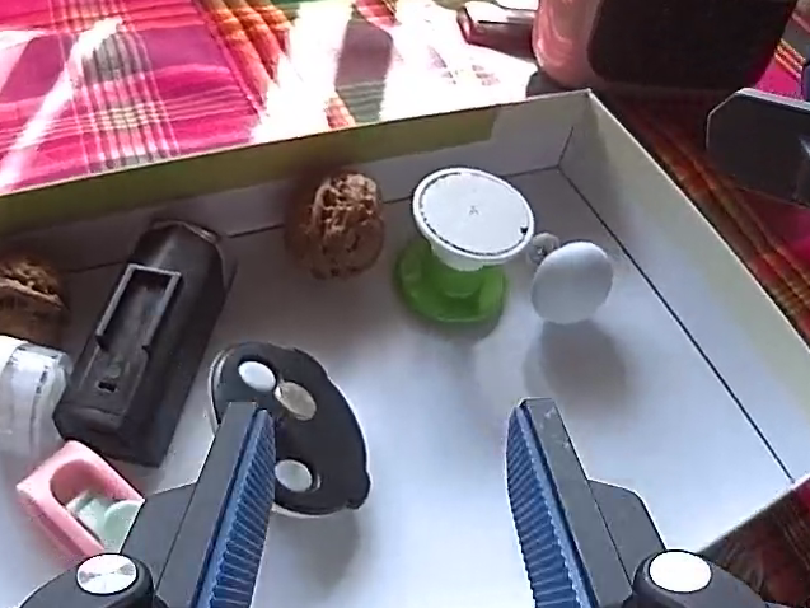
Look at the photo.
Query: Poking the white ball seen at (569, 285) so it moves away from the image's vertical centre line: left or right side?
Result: left
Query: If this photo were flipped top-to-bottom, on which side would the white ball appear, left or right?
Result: right
